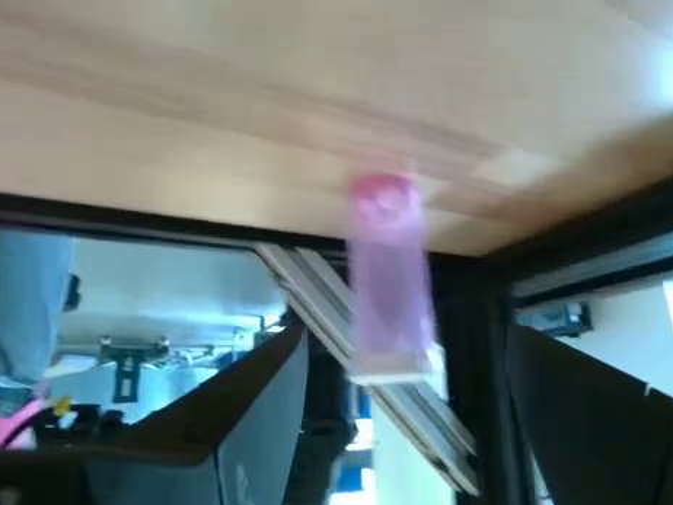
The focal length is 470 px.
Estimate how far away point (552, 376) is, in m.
0.087
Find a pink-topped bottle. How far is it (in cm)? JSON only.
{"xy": [389, 271], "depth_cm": 14.4}
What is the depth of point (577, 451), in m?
0.079
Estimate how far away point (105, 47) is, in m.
0.095
